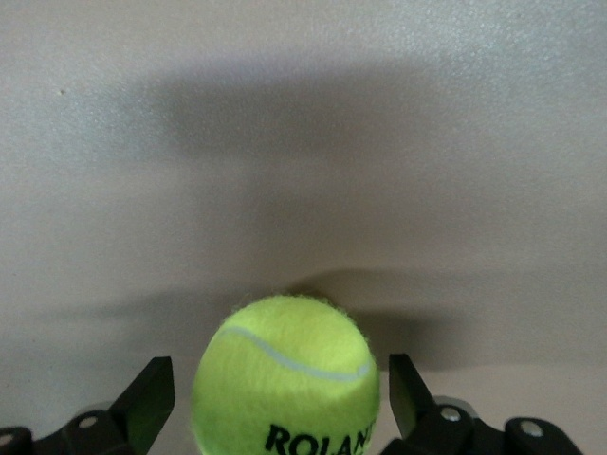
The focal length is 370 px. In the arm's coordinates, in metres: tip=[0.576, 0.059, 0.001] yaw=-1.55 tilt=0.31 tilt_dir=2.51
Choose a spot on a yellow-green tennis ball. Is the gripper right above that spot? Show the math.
Yellow-green tennis ball: at (287, 379)
Where the gripper would land: (284, 355)
Offset right in the image ~ 0.014 m
Offset up in the image ~ 0.033 m, ignoring height (the point only appears below the landing spot because of the viewpoint)
Image right, in the arm's axes = (cos(yaw), sin(yaw)) = (cos(-1.55), sin(-1.55)) = (0.021, -1.000)
Image up, in the arm's axes = (-sin(yaw), cos(yaw)) = (1.000, 0.021)
Move = offset right * image right + offset up * image up = 0.014 * (0.021, -1.000) + 0.033 * (1.000, 0.021) = (0.033, -0.013) m
Target = tip + move = (0.576, 0.059) + (0.033, -0.013) = (0.609, 0.046) m
Length of the move = sqrt(0.033**2 + (-0.013)**2) = 0.035 m
Lined up (within 0.02 m)? 0.035 >= 0.02, so no
